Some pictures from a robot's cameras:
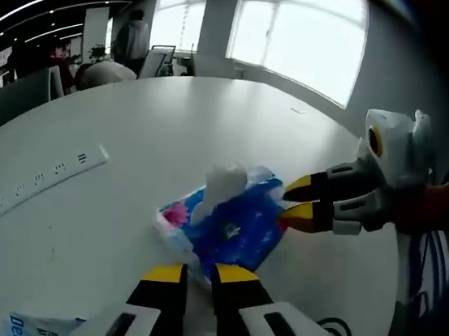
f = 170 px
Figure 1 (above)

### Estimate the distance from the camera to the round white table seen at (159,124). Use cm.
32.4

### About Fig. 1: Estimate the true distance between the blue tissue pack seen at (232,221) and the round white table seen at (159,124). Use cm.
26.9

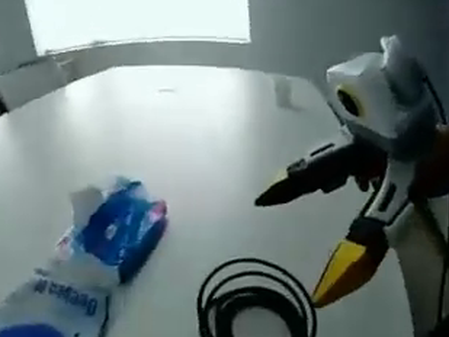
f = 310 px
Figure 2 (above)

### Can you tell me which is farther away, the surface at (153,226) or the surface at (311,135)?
surface at (311,135)

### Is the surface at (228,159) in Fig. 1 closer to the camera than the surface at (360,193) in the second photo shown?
yes

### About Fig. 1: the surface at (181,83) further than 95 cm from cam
no

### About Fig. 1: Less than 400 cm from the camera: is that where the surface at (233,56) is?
yes

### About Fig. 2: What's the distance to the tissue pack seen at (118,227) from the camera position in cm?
33.4

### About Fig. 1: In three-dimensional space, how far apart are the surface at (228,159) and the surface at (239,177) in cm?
14.4

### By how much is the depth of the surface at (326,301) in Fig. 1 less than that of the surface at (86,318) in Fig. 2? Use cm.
12.0

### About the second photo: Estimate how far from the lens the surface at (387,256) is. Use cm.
37.7

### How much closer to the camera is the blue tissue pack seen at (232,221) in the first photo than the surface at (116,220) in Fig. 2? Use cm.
20.7

